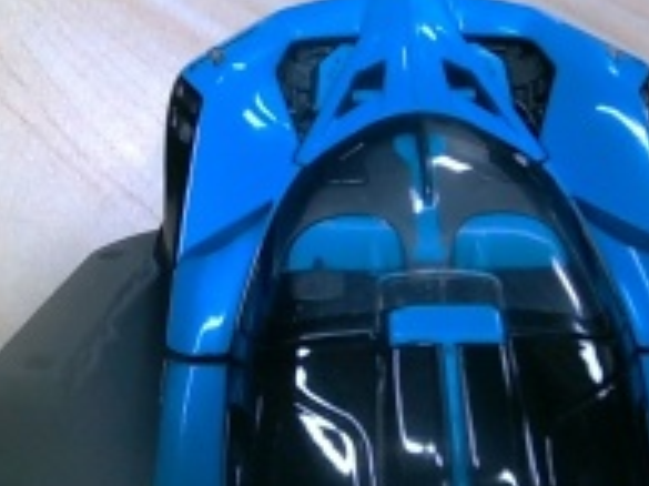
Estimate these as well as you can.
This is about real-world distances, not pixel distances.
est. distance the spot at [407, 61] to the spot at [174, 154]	3 cm.
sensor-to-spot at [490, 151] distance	8 cm.
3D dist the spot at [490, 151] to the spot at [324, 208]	2 cm.
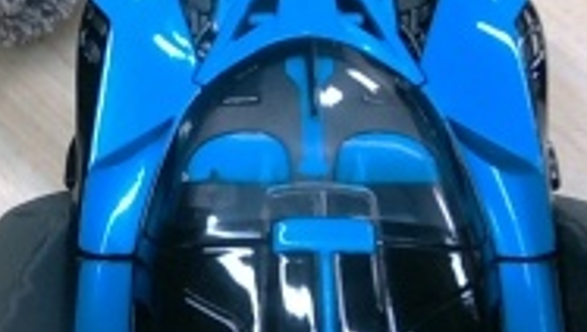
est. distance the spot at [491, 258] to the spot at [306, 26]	4 cm.
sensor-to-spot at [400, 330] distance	7 cm.
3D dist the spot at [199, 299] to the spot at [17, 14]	8 cm.
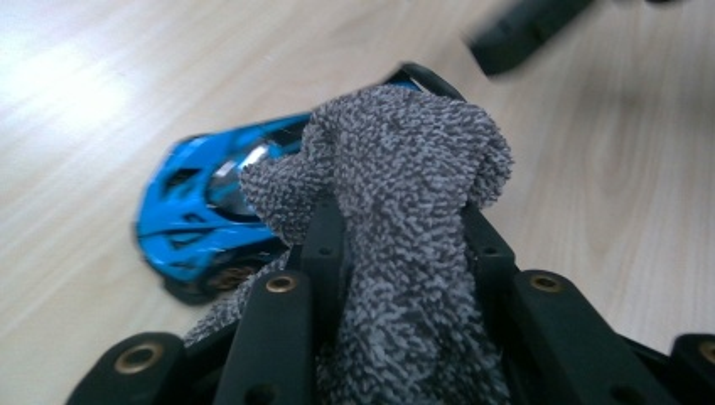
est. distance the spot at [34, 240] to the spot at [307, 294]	16 cm.
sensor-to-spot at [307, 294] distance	7 cm.
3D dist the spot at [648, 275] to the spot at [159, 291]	22 cm.
